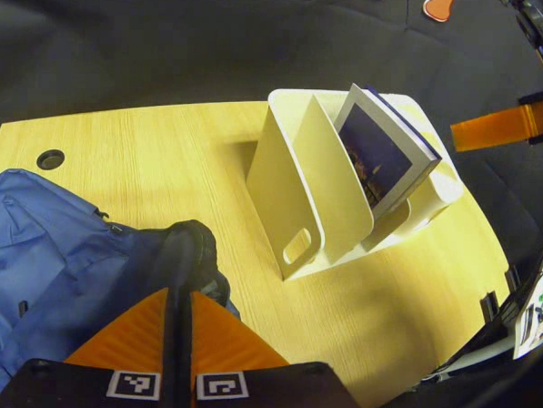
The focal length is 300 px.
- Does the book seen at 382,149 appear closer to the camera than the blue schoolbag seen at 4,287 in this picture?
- No
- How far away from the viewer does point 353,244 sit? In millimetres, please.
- 412 mm
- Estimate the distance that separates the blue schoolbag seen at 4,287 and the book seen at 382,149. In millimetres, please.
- 483 mm
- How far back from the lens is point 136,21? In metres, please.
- 0.342 m
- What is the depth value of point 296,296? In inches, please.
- 16.9 in
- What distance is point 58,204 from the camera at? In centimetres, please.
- 27.1 cm
